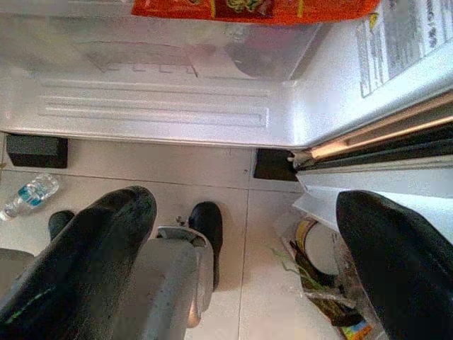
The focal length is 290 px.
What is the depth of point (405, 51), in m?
0.20
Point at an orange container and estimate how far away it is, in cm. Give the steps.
Pixel: (280, 12)
Edges: (132, 12), (369, 12)
Span in pixels = 369 - 132 = 237 px
Physical span: about 20.5 cm
Depth = focal length * physical span / span in pixels = 290 * 20.5 / 237 = 25.1 cm
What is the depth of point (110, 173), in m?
0.68
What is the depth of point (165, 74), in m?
0.57
